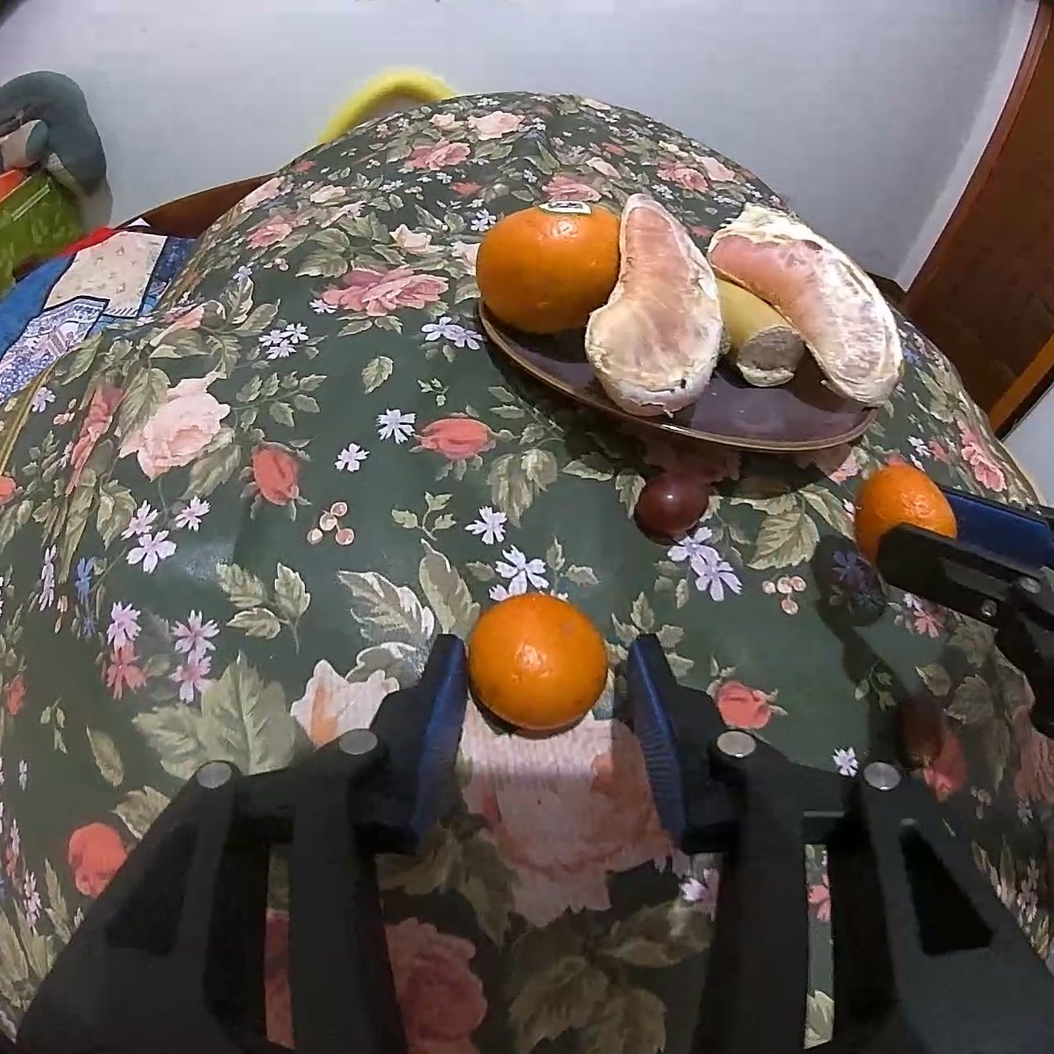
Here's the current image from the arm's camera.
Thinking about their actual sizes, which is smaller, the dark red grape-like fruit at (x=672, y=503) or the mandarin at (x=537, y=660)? dark red grape-like fruit
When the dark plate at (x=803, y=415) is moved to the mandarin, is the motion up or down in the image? down
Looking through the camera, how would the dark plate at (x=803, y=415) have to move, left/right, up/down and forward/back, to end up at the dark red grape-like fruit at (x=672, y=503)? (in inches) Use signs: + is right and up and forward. [-2.8, -1.6, -1.5]
